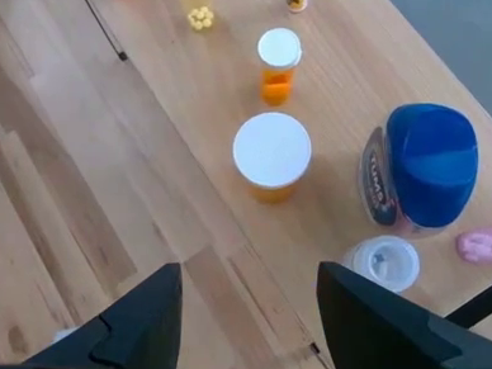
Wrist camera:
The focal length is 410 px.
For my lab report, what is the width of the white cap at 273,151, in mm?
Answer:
Close to 45 mm.
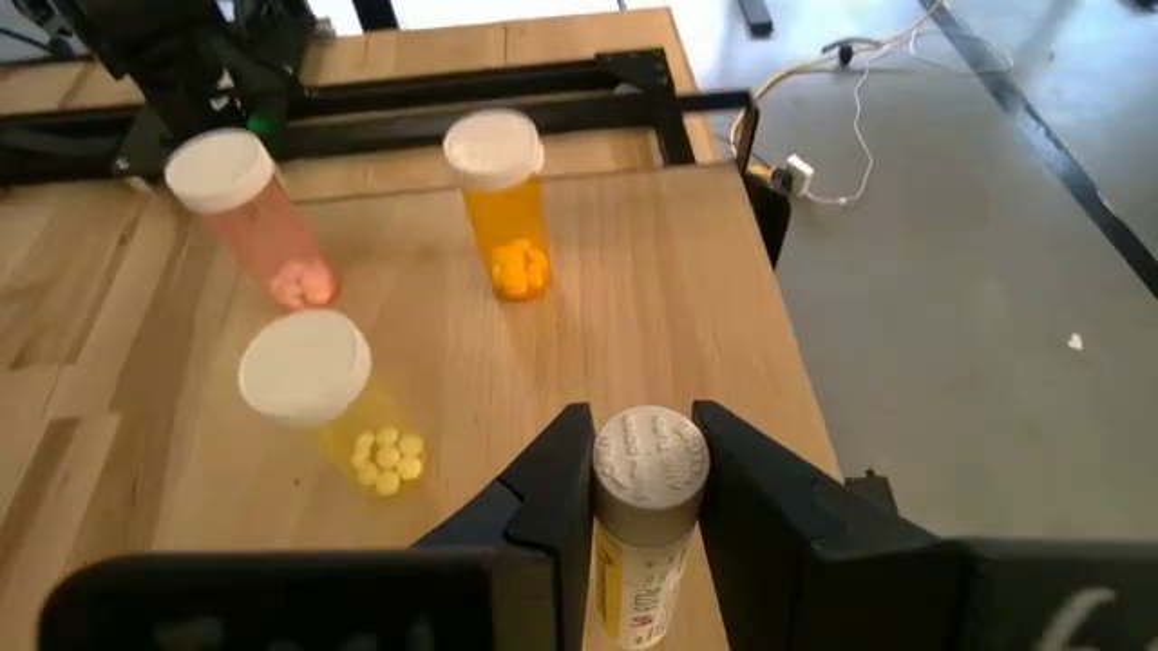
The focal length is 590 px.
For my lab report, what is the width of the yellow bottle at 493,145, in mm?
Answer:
Close to 23 mm.
